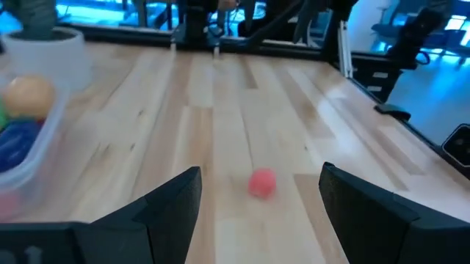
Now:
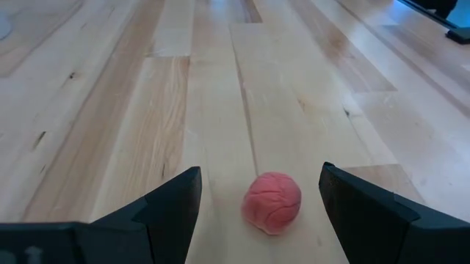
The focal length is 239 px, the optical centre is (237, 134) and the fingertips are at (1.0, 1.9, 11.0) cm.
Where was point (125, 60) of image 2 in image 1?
[171, 106]
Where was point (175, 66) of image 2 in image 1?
[203, 113]
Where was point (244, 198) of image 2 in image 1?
[248, 181]
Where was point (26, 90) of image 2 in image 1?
[115, 119]
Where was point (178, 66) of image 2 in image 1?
[205, 113]
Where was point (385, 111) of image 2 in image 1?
[328, 149]
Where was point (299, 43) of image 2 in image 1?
[281, 105]
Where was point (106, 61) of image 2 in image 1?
[160, 105]
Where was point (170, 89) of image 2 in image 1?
[202, 127]
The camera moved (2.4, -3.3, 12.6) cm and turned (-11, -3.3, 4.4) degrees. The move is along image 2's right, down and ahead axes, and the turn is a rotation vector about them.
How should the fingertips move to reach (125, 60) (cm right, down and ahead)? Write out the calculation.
Match in image 1: (171, 106)
Lens distortion: small
Without the rotation = (171, 106) rotated by (11, 3.3, -4.4) degrees = (180, 63)
Parallax in x = 180 - 125 = 55 px
Pixels from centre = 180 - 237 = -57 px
Depth = (focal length * move right - pixels from centre * move ahead) / parallax = (239 * 2.4 - (-57) * 12.6) / 55 = (573.6 - (-718.2)) / 55 = 1291.8 / 55 = 23.5 cm
Right of the camera ≈ -11.1 cm
Down from the camera ≈ -7.4 cm
From the fingertips = (right, down, depth) - fingertips = (-11.1, -7.4, 23.5) - (1.0, 1.9, 11.0) = (-12.1, -9.3, 12.5) cm
Between the fingers? no
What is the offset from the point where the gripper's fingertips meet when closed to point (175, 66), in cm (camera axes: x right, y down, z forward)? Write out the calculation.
Match in image 1: (203, 113)
Lens distortion: small
Without the rotation = (203, 113) rotated by (11, 3.3, -4.4) degrees = (213, 68)
Parallax in x = 213 - 175 = 38 px
Pixels from centre = 213 - 237 = -24 px
Depth = (focal length * move right - pixels from centre * move ahead) / parallax = (239 * 2.4 - (-24) * 12.6) / 38 = (573.6 - (-302.4)) / 38 = 876 / 38 = 23.1 cm
Right of the camera = (x - centre x) * depth / focal length = (175 - 237) * 23.1 / 239 = -6.0 cm
Down from the camera = (y - centre y) * depth / focal length = (66 - 134) * 23.1 / 239 = -6.6 cm
From the fingertips = (right, down, depth) - fingertips = (-6.0, -6.6, 23.1) - (1.0, 1.9, 11.0) = (-7.0, -8.5, 12.1) cm
Between the fingers? no
